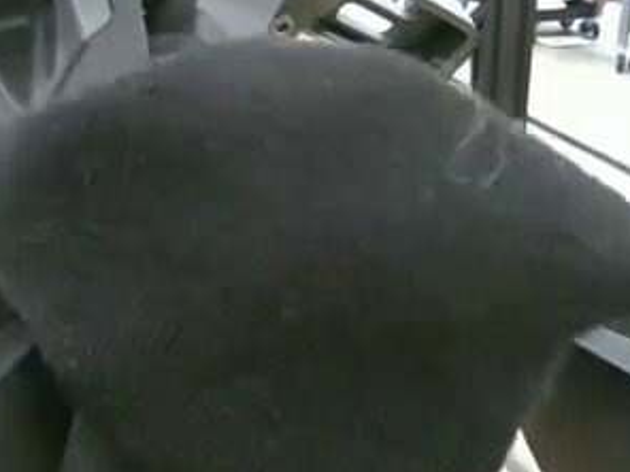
distance from camera to point (111,128): 7.3 centimeters
estimated depth of point (594,368): 8.9 centimeters
point (324,30) observed depth: 17.9 centimeters
line length point (30,366) to point (113,196): 2.5 centimeters
straight-line distance point (111,128) to point (324,30): 11.6 centimeters
